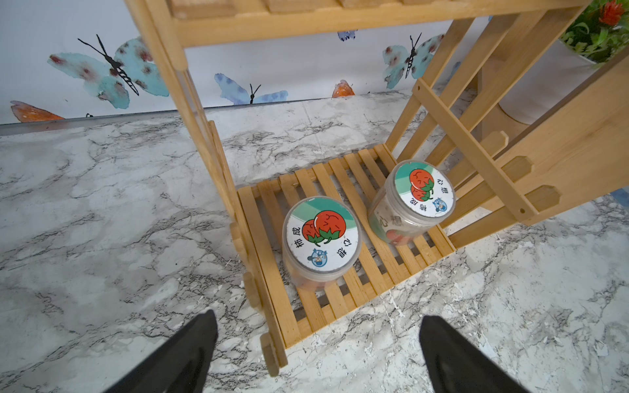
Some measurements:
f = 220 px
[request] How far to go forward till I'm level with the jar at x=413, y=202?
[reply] 166 millimeters
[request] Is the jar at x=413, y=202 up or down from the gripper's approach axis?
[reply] Down
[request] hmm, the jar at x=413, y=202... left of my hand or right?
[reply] Right
